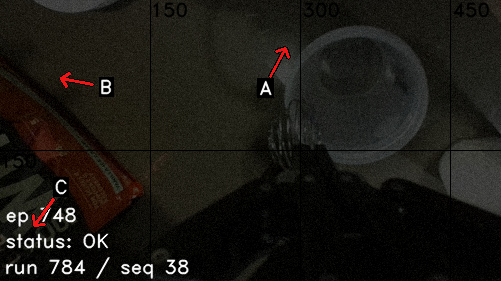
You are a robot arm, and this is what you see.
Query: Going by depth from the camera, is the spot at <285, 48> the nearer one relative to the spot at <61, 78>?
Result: yes
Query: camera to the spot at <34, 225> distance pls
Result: ~13.0 inches
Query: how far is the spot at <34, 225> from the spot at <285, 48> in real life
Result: ~12.6 inches
